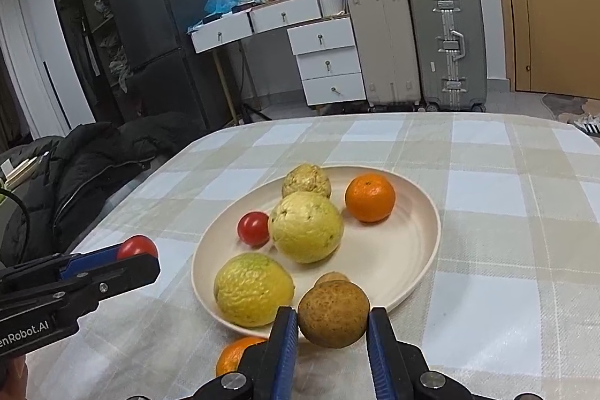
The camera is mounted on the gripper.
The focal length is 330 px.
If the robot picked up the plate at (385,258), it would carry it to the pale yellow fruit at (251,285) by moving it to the left in the frame.
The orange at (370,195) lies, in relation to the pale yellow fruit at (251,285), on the right side of it in the image.
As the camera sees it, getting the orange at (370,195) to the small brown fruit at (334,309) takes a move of 3.3 centimeters left, 6.5 centimeters down and 15.6 centimeters back.
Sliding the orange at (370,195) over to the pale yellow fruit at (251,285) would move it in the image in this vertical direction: down.
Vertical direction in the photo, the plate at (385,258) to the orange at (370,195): up.
